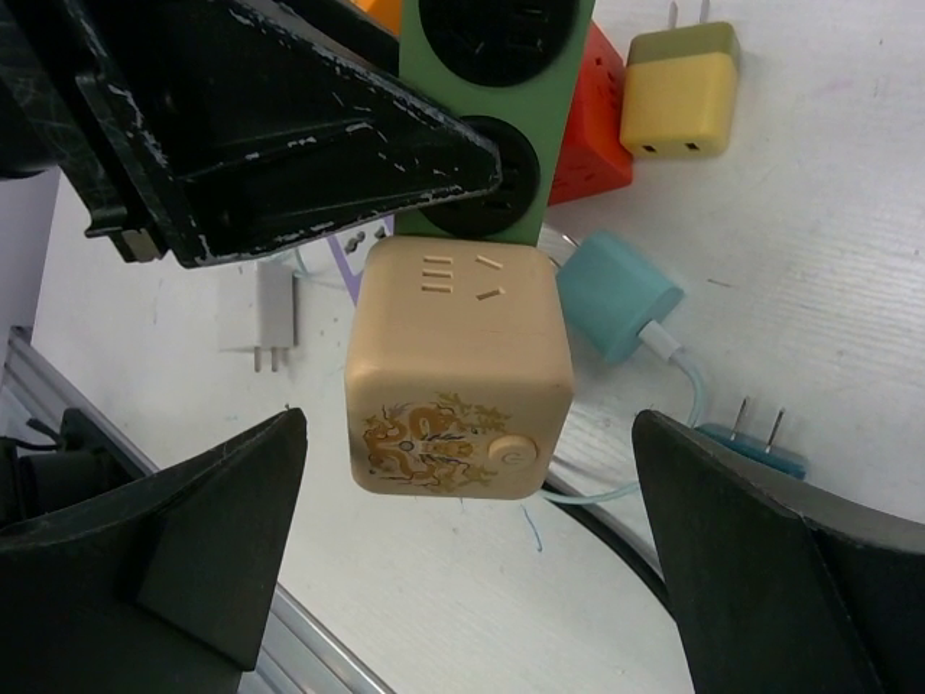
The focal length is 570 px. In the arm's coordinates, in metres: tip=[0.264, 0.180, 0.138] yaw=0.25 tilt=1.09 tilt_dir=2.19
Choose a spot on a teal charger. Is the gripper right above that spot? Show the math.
Teal charger: at (612, 289)
Where the gripper would land: (468, 424)
Gap right in the picture ≈ 0.003 m
Gap up in the picture ≈ 0.053 m
Picture right, in the arm's axes = (cos(yaw), sin(yaw)) = (cos(0.25), sin(0.25)) = (0.969, 0.247)
Picture up, in the arm's axes = (-sin(yaw), cos(yaw)) = (-0.247, 0.969)
Move = gap right × picture right + gap up × picture up = 0.003 × (0.969, 0.247) + 0.053 × (-0.247, 0.969) = (-0.010, 0.052) m
New position = tip + move = (0.264, 0.180) + (-0.010, 0.052) = (0.254, 0.232) m
Distance to move = √((-0.010)² + 0.052²) = 0.053 m
Lined up (within 0.02 m)? 0.053 ≥ 0.02, so no
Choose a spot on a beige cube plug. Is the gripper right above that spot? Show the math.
Beige cube plug: at (457, 376)
Where the gripper would land: (468, 424)
Gap right in the picture ≈ 0.011 m
Gap up in the picture ≈ 0.012 m
Picture right, in the arm's axes = (cos(yaw), sin(yaw)) = (cos(0.25), sin(0.25)) = (0.969, 0.247)
Picture up, in the arm's axes = (-sin(yaw), cos(yaw)) = (-0.247, 0.969)
Move = gap right × picture right + gap up × picture up = 0.011 × (0.969, 0.247) + 0.012 × (-0.247, 0.969) = (0.008, 0.014) m
New position = tip + move = (0.264, 0.180) + (0.008, 0.014) = (0.272, 0.194) m
Distance to move = √(0.008² + 0.014²) = 0.016 m
Lined up (within 0.02 m)? 0.016 < 0.02, so yes
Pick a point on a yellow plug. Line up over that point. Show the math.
Yellow plug: at (682, 71)
Where the gripper would land: (468, 424)
Gap right in the picture ≈ 0.036 m
Gap up in the picture ≈ 0.135 m
Picture right, in the arm's axes = (cos(yaw), sin(yaw)) = (cos(0.25), sin(0.25)) = (0.969, 0.247)
Picture up, in the arm's axes = (-sin(yaw), cos(yaw)) = (-0.247, 0.969)
Move = gap right × picture right + gap up × picture up = 0.036 × (0.969, 0.247) + 0.135 × (-0.247, 0.969) = (0.002, 0.140) m
New position = tip + move = (0.264, 0.180) + (0.002, 0.140) = (0.266, 0.320) m
Distance to move = √(0.002² + 0.140²) = 0.140 m
Lined up before moving (within 0.02 m)? 0.140 ≥ 0.02, so no
